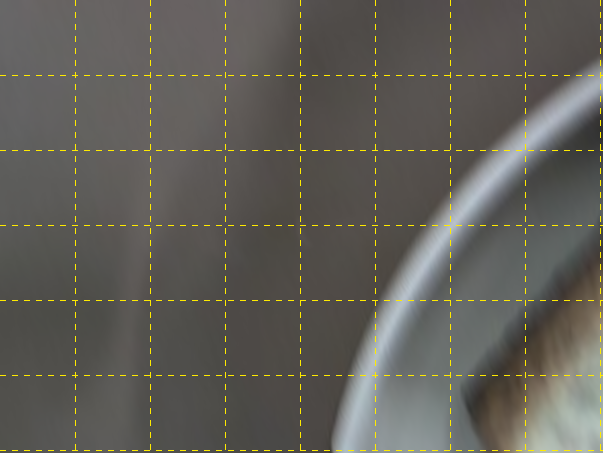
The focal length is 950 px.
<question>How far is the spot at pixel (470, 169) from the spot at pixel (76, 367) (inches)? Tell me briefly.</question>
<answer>Roughly 3.3 inches.</answer>
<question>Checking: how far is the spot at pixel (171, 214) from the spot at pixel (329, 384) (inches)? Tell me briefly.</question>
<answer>Straight line: 1.9 inches.</answer>
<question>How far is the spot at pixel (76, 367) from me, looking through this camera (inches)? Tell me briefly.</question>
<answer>The camera is 7.1 inches from the spot at pixel (76, 367).</answer>
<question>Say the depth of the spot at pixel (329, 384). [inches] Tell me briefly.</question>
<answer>Maybe 7.7 inches.</answer>
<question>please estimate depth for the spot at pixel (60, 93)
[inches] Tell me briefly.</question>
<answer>I'd say 6.4 inches.</answer>
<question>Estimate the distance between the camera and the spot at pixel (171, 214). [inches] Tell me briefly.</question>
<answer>6.9 inches, roughly.</answer>
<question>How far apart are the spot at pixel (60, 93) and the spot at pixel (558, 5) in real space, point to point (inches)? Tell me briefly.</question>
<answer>roughly 3.7 inches</answer>
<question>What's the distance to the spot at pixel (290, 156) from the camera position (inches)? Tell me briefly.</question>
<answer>About 7.0 inches.</answer>
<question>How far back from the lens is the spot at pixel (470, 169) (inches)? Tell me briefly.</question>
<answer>7.5 inches from the camera.</answer>
